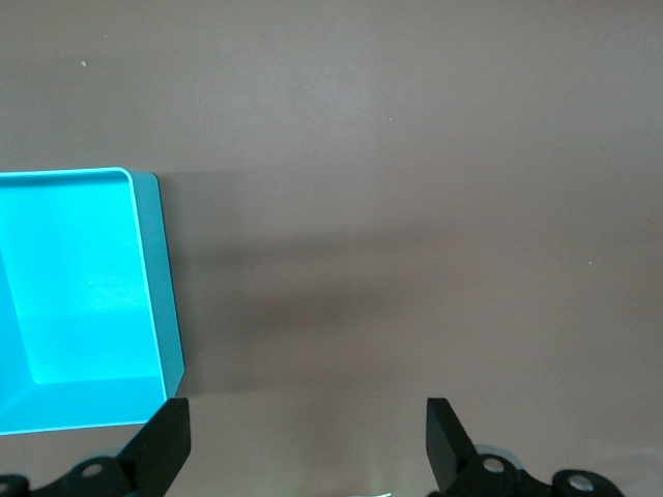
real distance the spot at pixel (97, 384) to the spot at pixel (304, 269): 355mm
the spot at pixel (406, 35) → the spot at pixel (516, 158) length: 225mm
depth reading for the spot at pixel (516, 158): 562mm
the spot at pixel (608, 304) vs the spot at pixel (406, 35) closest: The spot at pixel (406, 35)
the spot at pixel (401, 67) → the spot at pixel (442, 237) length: 239mm
